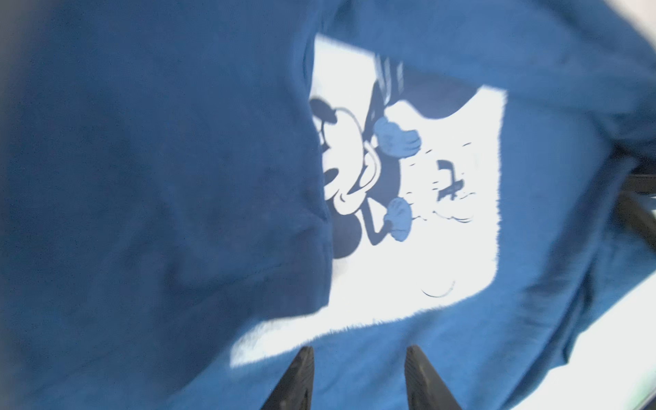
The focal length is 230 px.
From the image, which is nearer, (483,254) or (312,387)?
(312,387)

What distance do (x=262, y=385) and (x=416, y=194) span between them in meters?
0.140

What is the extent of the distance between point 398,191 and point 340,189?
0.129 feet

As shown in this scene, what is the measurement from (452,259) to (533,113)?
0.403 ft

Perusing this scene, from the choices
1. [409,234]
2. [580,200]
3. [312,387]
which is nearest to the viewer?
[312,387]

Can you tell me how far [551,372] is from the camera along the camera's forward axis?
0.694 feet

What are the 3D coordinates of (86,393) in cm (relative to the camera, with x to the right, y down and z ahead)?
(-10.4, 7.6, 10.2)

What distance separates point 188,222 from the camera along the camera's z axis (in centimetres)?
10.6

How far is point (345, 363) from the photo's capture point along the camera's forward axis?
14.2cm

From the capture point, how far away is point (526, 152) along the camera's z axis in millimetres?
172

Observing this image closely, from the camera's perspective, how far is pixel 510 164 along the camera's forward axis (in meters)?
0.169

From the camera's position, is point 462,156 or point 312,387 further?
point 462,156

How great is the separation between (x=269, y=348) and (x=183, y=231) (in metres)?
0.074

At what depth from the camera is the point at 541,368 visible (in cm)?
18.8

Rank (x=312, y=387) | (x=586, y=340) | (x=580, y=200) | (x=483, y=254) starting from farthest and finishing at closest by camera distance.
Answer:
(x=586, y=340)
(x=580, y=200)
(x=483, y=254)
(x=312, y=387)

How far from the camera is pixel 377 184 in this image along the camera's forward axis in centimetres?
13.9

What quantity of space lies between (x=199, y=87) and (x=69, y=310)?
0.100m

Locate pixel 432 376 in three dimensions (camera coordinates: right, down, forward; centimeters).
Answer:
(3.2, 5.0, 6.8)

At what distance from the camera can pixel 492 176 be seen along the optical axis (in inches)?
6.55

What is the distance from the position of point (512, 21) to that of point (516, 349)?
0.750 feet

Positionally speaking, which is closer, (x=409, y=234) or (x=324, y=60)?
(x=324, y=60)

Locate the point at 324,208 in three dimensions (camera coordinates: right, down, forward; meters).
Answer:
(-0.001, 0.002, 0.126)

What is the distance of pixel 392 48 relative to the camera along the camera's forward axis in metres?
0.129
